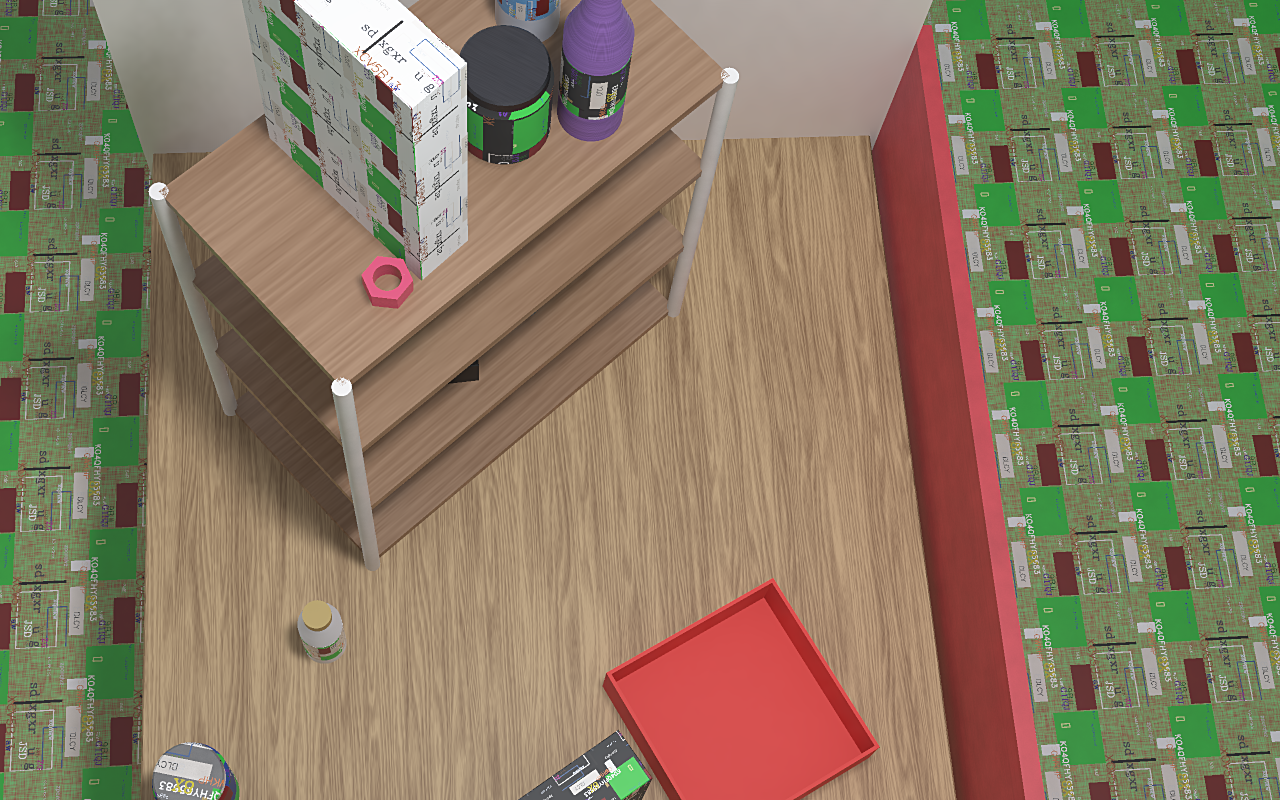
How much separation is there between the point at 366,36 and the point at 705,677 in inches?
37.38

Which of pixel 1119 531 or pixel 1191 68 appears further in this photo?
pixel 1191 68

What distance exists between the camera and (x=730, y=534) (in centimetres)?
217.5

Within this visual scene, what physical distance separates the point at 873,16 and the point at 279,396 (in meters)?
0.772

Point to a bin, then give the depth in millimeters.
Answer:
(740, 706), 2101 millimeters

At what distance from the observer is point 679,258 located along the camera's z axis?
6.973 feet

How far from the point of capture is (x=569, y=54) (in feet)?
5.295

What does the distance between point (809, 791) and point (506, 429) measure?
52.9cm

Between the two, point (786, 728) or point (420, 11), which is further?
point (786, 728)

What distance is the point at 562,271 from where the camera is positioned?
1875 mm

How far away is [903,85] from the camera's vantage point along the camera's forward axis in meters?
2.241

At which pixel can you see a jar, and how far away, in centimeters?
(507,94), 161.9 centimeters

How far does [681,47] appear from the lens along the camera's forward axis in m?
1.773

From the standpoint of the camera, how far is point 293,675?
207.7cm

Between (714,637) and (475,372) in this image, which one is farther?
(714,637)

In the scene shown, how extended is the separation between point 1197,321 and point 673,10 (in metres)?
1.314

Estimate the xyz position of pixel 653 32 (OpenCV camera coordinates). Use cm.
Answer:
(1.3, -34.2, 177.6)

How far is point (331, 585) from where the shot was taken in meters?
2.116

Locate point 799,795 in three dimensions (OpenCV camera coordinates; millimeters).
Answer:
(168, 416, 2009)
